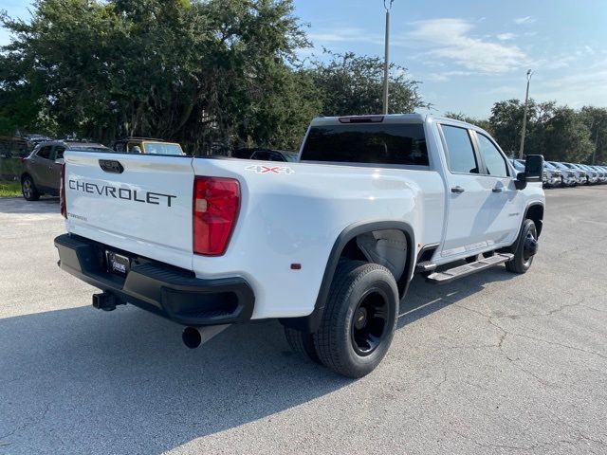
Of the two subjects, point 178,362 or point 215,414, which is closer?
point 215,414

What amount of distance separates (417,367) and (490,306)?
6.60 ft

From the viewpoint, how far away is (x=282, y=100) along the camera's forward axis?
21719 mm

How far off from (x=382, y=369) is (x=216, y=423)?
4.66 ft

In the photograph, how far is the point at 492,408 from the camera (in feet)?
10.3

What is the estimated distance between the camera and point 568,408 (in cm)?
318

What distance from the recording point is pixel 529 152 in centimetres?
5862

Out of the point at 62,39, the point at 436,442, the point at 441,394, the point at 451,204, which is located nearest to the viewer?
the point at 436,442

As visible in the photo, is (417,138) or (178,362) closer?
(178,362)

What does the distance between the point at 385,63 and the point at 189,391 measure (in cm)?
2050

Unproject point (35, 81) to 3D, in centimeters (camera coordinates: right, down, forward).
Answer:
(-1001, -544, 1727)

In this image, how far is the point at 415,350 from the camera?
158 inches

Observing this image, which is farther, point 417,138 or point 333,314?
point 417,138

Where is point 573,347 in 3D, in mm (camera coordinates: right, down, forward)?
(2467, 1097, 4227)

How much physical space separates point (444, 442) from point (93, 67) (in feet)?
59.1

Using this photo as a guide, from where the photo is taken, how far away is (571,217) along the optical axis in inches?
554

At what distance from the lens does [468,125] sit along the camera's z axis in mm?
5160

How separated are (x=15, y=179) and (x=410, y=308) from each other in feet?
57.3

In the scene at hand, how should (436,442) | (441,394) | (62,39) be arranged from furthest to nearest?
(62,39) > (441,394) > (436,442)

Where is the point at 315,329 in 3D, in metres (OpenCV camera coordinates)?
(0.08, 0.69, 3.12)

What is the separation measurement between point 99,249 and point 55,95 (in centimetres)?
1765

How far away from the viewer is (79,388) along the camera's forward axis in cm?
319

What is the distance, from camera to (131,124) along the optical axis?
1969cm
